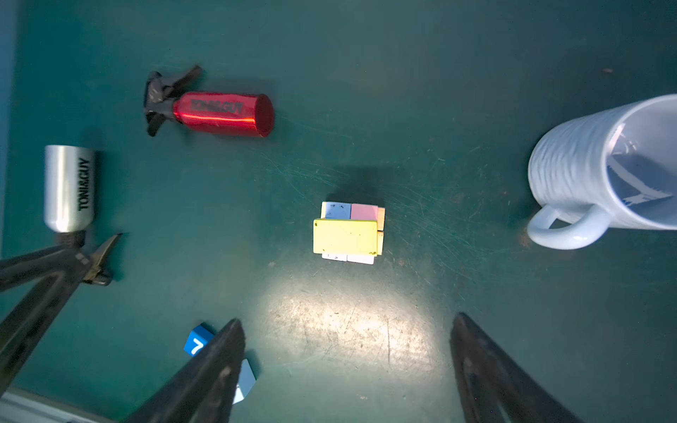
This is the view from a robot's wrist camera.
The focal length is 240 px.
Query: Reading the objects left to right like words in a sentence, does the white mug seen at (x=603, y=162) come before or after the silver can seen at (x=69, y=162)?
Result: after
Query: Imagine looking back at the camera from the far side of the scene. Would the white mug seen at (x=603, y=162) be on your left or right compared to the yellow-green block seen at (x=339, y=237)?
Result: left
Query: Cutting a taut straight cable from the camera to each object, which object, the white mug seen at (x=603, y=162) or the silver can seen at (x=69, y=162), gets the longer cable?
Result: the silver can
Query: Which horizontal direction in the image must a gripper holding the yellow-green block seen at (x=339, y=237) go to deliver it to the silver can seen at (x=69, y=162), left or right?
Result: left
Query: Which of the yellow-green block seen at (x=339, y=237) or the silver can seen at (x=69, y=162) sits with a smaller gap to the image's upper border?
Result: the silver can
Query: Measuring distance in pixels from the image's bottom edge, which of the silver can seen at (x=69, y=162) or the yellow-green block seen at (x=339, y=237) is closer?
Result: the yellow-green block
